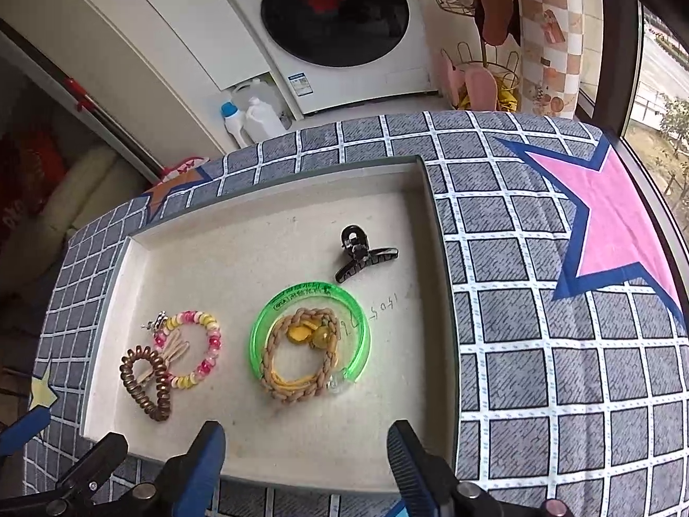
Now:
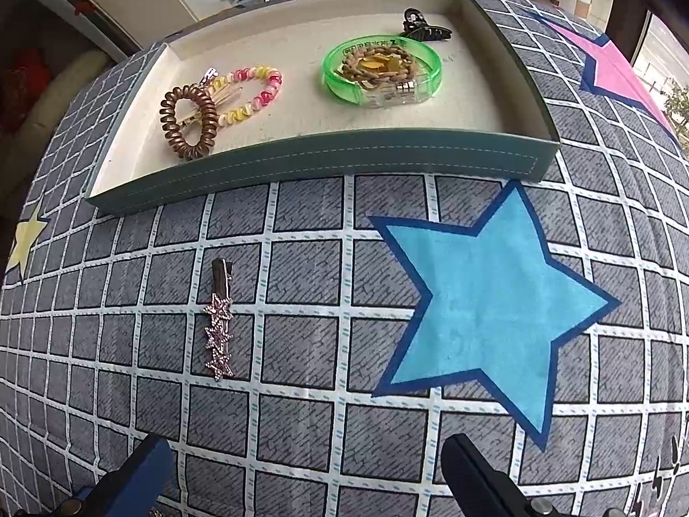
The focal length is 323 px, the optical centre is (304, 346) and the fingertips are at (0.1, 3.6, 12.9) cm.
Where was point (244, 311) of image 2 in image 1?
out of view
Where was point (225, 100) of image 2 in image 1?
[175, 356]
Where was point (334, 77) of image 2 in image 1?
[258, 365]
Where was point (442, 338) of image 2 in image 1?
out of view
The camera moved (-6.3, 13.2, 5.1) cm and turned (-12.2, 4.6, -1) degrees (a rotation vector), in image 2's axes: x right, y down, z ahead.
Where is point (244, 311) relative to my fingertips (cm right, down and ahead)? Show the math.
In image 1: out of view, so can't triangulate
Depth by eye ≈ 16.3 cm
Right of the camera = (x − centre x) × depth ÷ focal length = (244 − 304) × 16.3 ÷ 323 = -3.0 cm
Down from the camera = (y − centre y) × depth ÷ focal length = (311 − 346) × 16.3 ÷ 323 = -1.8 cm
Offset = (right, down, depth) − fingertips = (-3.0, -1.8, 16.3) − (0.1, 3.6, 12.9) = (-3.1, -5.4, 3.4) cm
Between the fingers? no
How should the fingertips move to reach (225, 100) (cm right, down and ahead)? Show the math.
In image 1: (175, 356)
Lens distortion: too large to triangulate
Depth by eye ≈ 17.6 cm
Right of the camera ≈ -5.7 cm
Down from the camera ≈ -17.6 cm
Offset = (right, down, depth) − fingertips = (-5.7, -17.6, 17.6) − (0.1, 3.6, 12.9) = (-5.8, -21.2, 4.7) cm
Between the fingers? no
